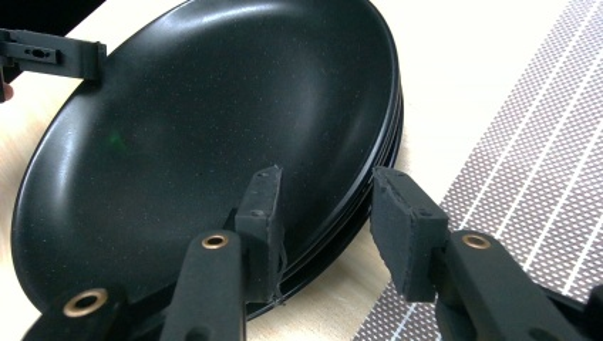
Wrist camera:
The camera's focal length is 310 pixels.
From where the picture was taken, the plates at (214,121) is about 8in away.
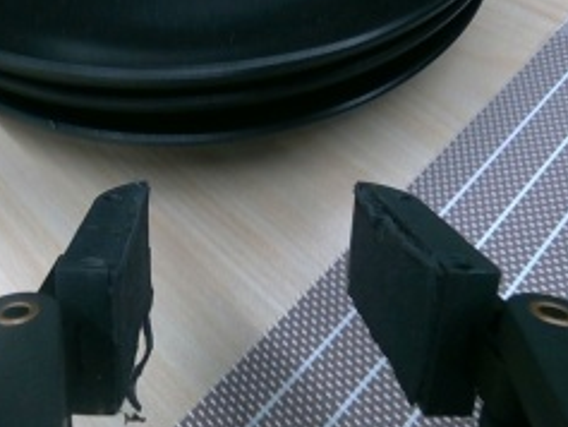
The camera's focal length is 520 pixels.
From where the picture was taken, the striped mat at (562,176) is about 7in away.
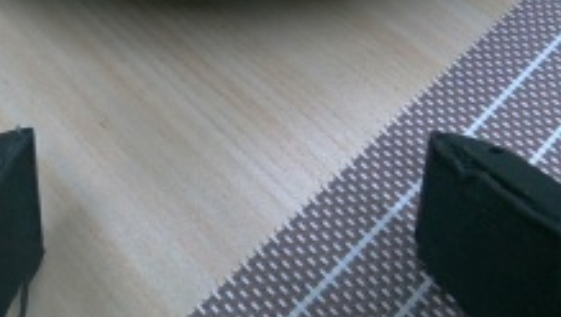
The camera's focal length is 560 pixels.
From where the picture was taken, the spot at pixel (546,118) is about 5in away.
